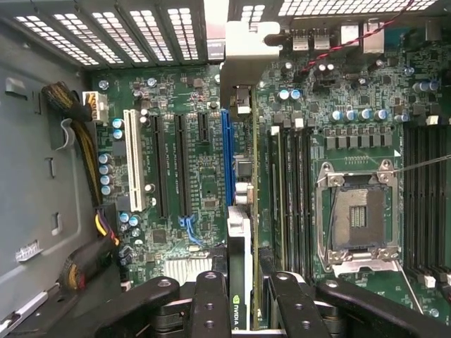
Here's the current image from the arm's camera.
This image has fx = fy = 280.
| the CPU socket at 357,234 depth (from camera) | 25.4 cm |
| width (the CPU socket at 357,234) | 7.8 cm |
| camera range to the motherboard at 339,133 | 24.8 cm |
